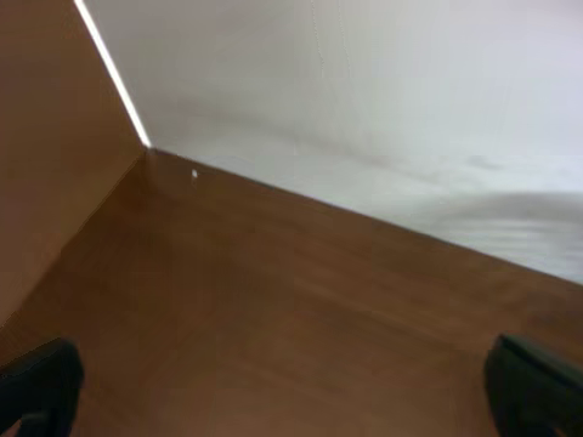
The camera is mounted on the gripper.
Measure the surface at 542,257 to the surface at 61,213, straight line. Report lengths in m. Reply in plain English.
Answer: Best guess: 0.691m.
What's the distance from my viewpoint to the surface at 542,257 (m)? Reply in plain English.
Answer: Depth: 0.536m.
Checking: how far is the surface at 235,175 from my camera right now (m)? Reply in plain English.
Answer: I'd say 0.679m.
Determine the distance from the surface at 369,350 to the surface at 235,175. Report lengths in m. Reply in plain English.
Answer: Approximately 0.358m.
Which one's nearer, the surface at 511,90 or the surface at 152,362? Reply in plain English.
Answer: The surface at 511,90.
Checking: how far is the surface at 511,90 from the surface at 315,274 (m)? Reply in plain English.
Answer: Looks like 0.334m.
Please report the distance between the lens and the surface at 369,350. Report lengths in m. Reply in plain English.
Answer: It's about 0.509m away.
